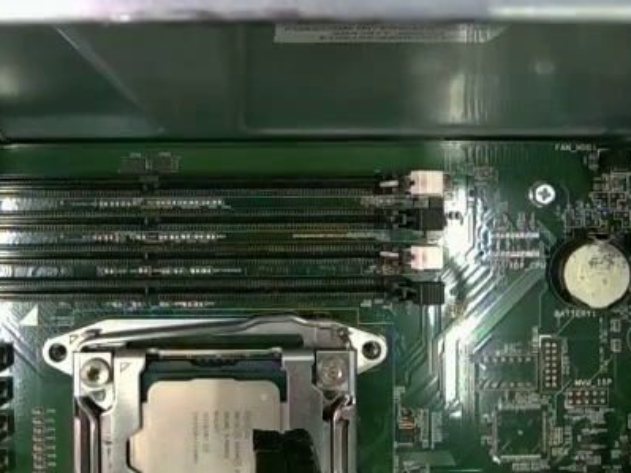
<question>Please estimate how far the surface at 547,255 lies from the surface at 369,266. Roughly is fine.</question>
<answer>6cm</answer>
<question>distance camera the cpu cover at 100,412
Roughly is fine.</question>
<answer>18cm</answer>
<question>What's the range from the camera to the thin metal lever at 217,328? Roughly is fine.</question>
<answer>18cm</answer>
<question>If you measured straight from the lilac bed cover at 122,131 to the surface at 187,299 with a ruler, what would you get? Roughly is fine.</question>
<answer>lilac bed cover not found</answer>
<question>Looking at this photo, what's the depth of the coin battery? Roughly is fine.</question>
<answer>19cm</answer>
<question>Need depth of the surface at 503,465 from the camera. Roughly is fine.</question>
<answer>20cm</answer>
